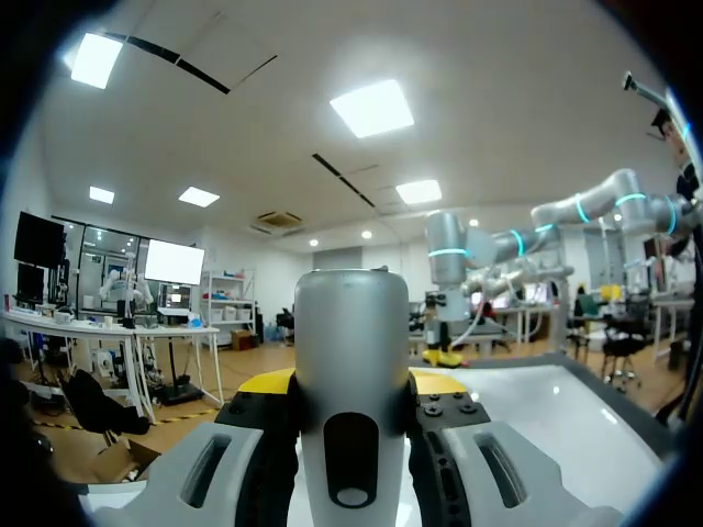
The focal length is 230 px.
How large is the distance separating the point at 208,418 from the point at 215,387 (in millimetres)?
796

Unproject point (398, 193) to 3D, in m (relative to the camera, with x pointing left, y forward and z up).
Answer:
(-0.637, 3.426, 1.206)

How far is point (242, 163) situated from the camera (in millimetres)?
2384

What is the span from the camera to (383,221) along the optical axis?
4.412 meters

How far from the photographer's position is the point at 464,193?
10.741 feet

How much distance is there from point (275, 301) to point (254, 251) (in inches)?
50.53

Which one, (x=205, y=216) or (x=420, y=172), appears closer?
(x=420, y=172)

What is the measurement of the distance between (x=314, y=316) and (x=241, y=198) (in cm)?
386.3

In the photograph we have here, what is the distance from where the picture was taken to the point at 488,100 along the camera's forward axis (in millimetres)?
1405

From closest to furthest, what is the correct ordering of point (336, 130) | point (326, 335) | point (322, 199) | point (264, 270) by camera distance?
point (326, 335), point (336, 130), point (322, 199), point (264, 270)

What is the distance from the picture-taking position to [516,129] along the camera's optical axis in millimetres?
1658

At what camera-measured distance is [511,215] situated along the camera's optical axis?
3.710m

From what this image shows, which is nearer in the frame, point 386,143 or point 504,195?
point 386,143

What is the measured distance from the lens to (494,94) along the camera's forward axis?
1.315 meters

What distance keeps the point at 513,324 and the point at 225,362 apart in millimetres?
5372

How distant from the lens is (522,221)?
3.864 metres

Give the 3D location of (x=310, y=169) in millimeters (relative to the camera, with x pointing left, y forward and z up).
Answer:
(591, 2709, 1293)

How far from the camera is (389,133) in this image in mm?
2077

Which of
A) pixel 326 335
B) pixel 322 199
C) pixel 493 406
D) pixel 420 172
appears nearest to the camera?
pixel 326 335

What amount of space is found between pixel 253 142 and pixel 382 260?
3.964 m

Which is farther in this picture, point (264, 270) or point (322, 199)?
point (264, 270)

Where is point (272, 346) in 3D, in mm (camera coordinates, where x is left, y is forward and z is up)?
(1789, 4559, -1595)

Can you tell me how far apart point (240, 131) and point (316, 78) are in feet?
3.290
